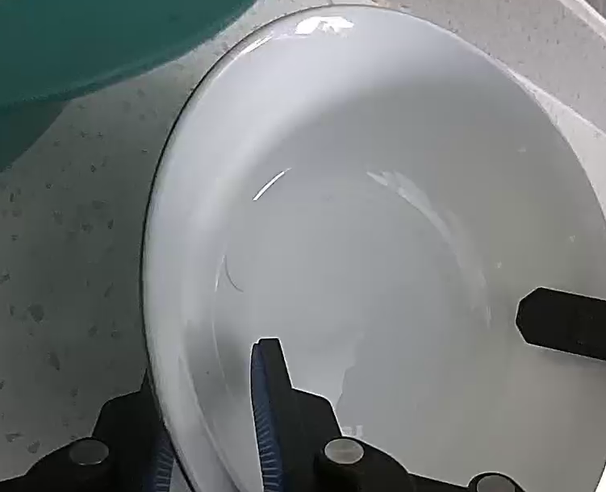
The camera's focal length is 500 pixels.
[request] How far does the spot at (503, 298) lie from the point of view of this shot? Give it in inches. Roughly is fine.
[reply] ~7 in
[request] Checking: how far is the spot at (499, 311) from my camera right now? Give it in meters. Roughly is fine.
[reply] ~0.17 m
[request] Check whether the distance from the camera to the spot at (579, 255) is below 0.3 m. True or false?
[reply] True
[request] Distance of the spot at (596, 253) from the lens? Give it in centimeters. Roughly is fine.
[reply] ~19 cm
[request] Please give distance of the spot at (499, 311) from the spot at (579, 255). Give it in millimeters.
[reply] ~54 mm
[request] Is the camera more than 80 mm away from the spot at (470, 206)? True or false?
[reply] True
